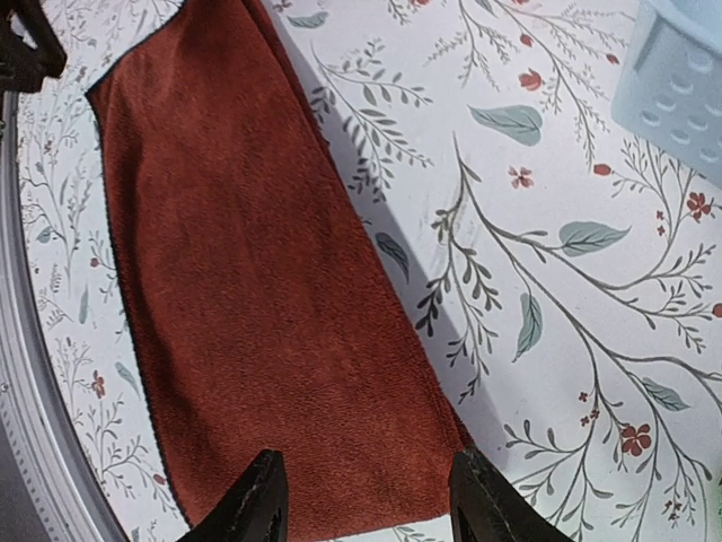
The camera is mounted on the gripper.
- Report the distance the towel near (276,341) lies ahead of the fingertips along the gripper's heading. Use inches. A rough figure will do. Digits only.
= 3
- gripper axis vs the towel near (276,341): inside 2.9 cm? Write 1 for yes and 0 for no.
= 0
